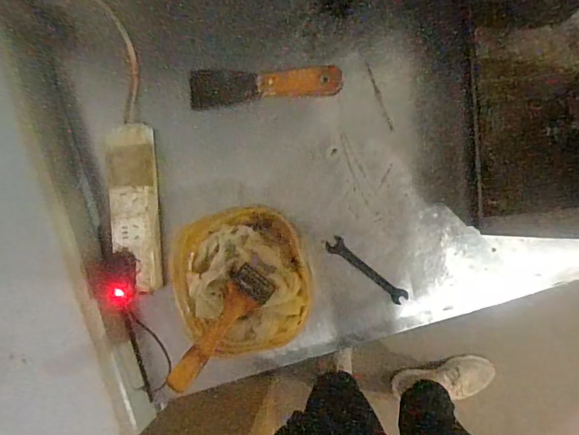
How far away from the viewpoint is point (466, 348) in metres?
1.21

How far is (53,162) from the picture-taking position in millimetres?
538

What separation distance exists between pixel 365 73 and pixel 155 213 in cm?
30.3

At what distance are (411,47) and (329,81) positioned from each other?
0.341 feet

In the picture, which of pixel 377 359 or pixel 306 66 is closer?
pixel 306 66

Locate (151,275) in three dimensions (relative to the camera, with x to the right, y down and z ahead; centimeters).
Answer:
(-16.2, 6.8, 55.1)

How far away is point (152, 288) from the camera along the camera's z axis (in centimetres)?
56.0

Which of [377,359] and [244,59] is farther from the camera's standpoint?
[377,359]

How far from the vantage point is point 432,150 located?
0.56 meters

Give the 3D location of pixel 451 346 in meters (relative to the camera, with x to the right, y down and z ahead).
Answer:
(0.420, 0.336, 1.215)

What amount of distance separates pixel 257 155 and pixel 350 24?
191 millimetres

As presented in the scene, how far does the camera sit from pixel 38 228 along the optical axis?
0.49 m

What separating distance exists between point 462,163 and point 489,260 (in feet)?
0.39

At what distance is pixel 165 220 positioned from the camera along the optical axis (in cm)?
56.1

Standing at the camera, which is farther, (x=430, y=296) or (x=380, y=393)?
(x=380, y=393)

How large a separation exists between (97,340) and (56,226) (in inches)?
5.37

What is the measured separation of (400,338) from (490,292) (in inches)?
27.63

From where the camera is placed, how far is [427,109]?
55.7 cm

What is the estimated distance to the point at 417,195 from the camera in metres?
0.56

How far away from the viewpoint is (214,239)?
1.810 ft

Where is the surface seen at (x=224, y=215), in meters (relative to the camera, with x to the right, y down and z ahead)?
(-0.078, -0.003, 0.561)
